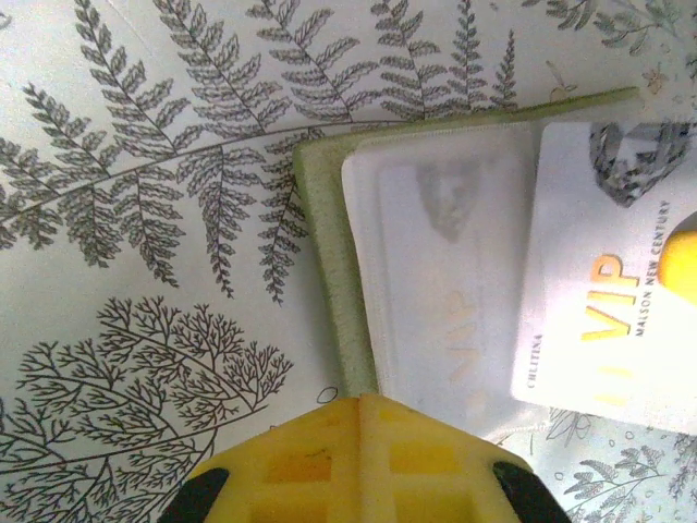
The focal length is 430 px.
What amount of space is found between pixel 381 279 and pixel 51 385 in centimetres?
7.7

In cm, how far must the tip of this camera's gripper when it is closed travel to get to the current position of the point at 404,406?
1.4

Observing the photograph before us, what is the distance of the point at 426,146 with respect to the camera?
0.364ft

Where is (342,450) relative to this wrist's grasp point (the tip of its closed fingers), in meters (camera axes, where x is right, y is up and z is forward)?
(-0.003, 0.004, -0.025)

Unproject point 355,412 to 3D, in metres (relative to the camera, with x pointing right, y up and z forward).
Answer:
(0.001, -0.029, 0.082)

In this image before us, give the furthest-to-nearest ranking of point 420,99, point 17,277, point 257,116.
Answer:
1. point 420,99
2. point 257,116
3. point 17,277

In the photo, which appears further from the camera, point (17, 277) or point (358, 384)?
point (358, 384)

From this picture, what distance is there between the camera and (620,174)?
0.367ft

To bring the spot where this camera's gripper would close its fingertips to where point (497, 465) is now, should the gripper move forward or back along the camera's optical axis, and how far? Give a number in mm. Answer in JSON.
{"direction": "back", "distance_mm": 31}

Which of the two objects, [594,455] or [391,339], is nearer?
[391,339]

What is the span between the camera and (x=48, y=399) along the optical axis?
3.42 inches

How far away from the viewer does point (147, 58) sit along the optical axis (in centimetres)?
9.2

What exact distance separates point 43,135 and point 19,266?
0.087ft

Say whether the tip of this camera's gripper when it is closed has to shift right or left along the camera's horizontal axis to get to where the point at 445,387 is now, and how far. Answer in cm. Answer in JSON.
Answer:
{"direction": "right", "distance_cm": 2.6}

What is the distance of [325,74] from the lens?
11.1 cm

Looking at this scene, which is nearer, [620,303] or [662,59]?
[620,303]

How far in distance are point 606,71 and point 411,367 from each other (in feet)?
0.462

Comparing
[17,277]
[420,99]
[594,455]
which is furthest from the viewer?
[594,455]

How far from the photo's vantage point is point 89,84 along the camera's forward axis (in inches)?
3.42

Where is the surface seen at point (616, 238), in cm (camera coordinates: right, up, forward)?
(7.3, 0.7, 11.5)

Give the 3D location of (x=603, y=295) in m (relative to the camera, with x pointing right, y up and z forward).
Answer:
(0.071, -0.010, 0.120)

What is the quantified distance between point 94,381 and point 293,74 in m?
0.085

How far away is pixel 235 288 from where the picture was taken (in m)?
0.103

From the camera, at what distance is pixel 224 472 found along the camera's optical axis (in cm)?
6.3

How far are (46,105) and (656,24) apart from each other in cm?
22.3

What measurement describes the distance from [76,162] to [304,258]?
0.054m

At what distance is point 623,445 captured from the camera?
0.185m
